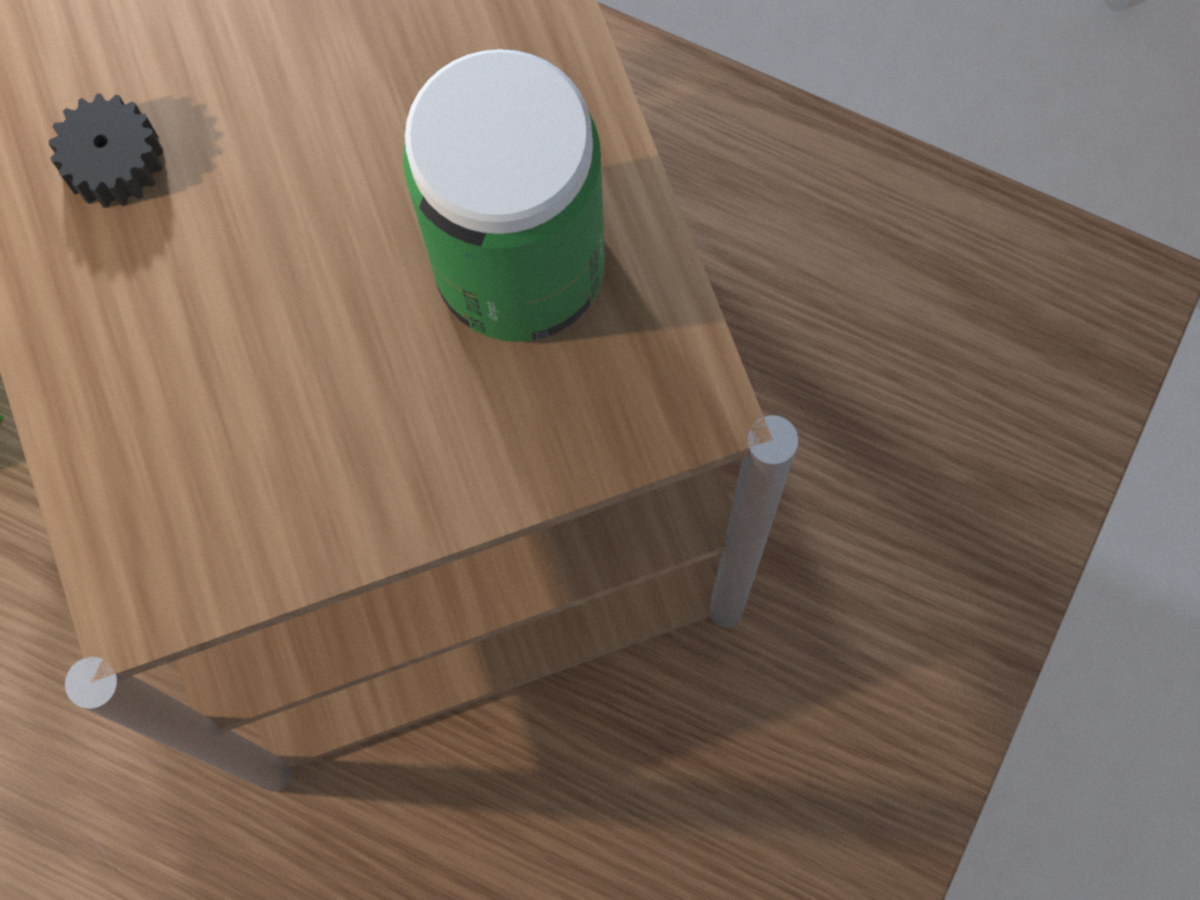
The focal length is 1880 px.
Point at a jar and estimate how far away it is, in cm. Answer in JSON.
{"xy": [507, 193], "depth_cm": 66.6}
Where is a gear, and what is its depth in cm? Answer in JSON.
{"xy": [106, 150], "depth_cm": 79.7}
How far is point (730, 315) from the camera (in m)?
1.221
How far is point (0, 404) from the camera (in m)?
1.214
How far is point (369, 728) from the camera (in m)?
1.143
